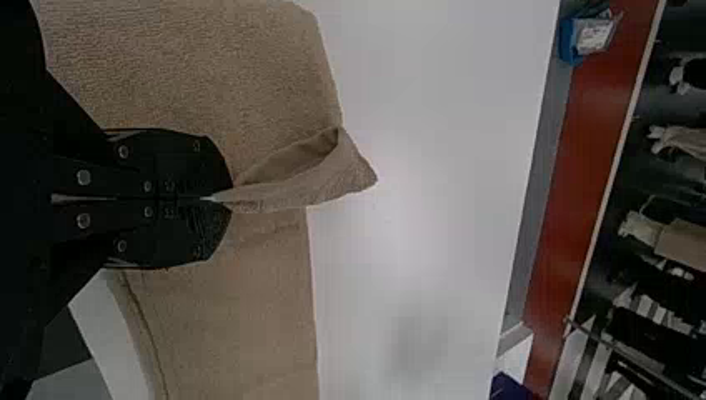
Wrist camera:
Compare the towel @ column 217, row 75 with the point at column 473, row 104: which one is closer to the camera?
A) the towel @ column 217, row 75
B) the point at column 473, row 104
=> A
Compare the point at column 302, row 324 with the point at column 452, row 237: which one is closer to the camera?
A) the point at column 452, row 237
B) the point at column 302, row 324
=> B
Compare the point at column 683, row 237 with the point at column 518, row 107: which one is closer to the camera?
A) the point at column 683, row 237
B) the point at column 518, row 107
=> B
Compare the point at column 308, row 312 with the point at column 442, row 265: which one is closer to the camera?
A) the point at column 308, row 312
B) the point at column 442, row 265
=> A
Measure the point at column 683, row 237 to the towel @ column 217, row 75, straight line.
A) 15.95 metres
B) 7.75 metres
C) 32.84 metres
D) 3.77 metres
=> D
